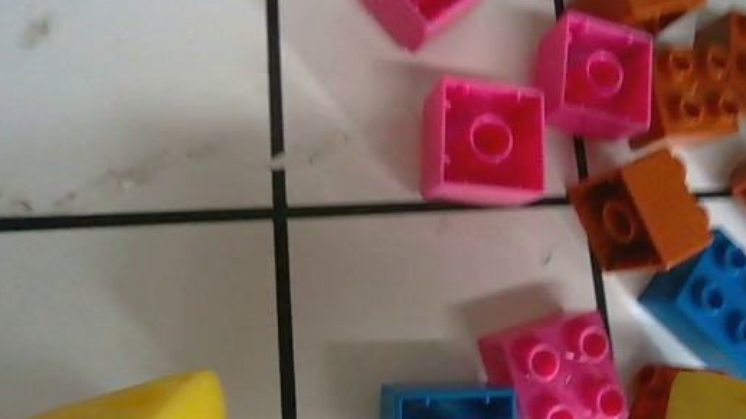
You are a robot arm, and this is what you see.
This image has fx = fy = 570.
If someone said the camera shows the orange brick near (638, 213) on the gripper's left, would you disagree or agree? disagree
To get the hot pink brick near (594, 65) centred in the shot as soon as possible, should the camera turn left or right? right
